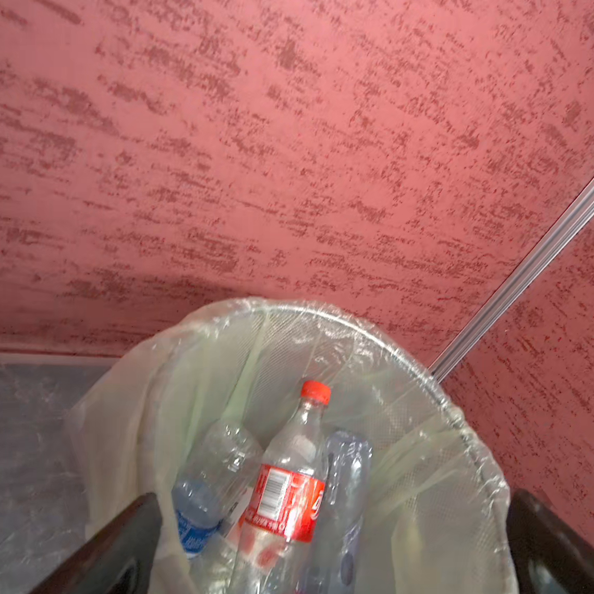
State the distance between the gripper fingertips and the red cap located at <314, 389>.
about 26.1 centimeters

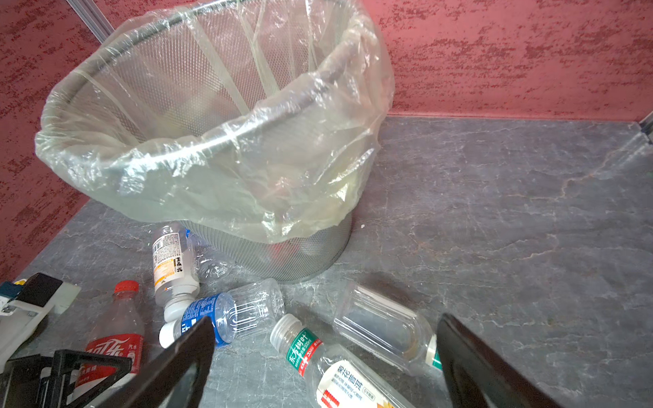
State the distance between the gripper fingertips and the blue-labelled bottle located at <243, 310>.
about 23.7 centimeters

